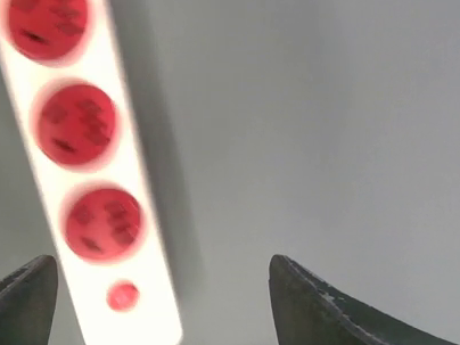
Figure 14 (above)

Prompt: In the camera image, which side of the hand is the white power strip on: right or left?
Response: Left.

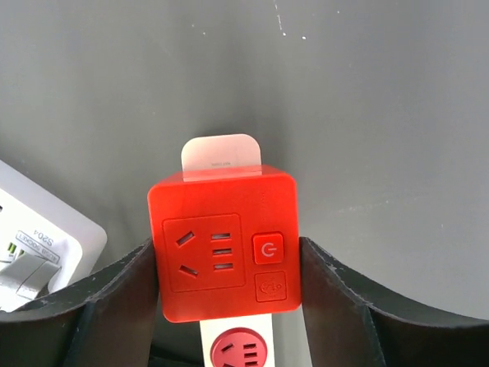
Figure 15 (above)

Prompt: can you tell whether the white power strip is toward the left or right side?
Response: Left.

